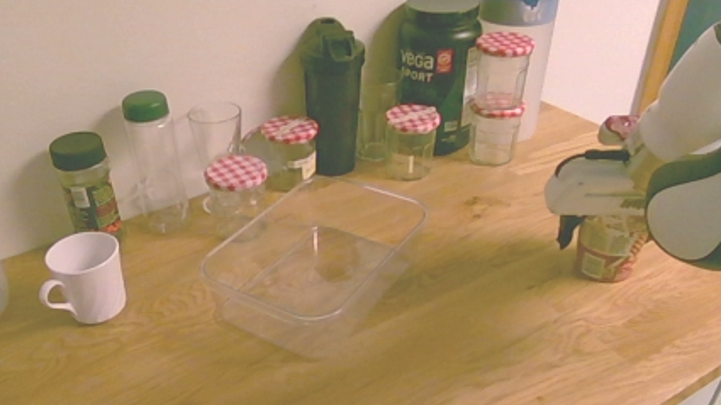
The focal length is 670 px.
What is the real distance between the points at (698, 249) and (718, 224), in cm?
2.9
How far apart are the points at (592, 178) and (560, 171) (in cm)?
3.2
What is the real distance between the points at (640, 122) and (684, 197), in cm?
16.2
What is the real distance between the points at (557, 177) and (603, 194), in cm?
5.1
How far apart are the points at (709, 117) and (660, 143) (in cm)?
5.8
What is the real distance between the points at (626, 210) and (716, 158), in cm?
25.6
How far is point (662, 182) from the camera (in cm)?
54.2
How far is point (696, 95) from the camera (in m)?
0.573
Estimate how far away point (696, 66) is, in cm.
56.6
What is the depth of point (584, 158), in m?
0.681
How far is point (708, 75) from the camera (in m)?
0.557
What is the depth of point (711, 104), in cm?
56.7
